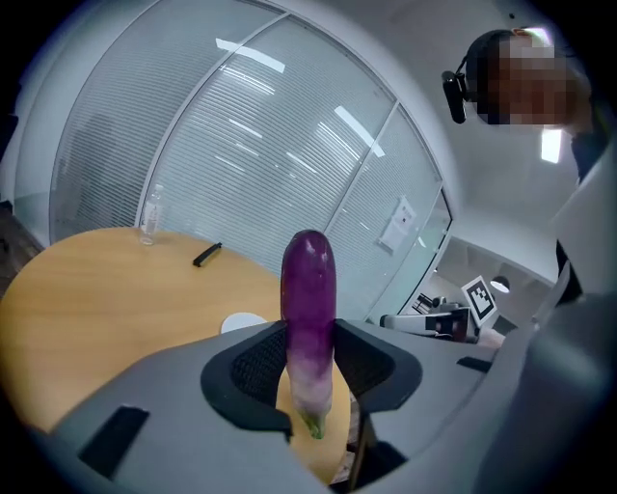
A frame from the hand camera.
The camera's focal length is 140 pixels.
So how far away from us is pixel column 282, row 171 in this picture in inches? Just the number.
29.9
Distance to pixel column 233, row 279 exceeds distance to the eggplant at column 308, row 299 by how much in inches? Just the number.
17.3
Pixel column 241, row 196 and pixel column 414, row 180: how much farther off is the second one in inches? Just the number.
16.5
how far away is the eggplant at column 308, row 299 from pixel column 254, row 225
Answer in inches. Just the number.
30.8
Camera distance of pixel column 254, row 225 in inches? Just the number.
31.8
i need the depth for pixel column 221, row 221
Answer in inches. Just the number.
28.7
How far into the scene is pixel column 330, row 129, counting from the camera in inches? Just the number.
29.8
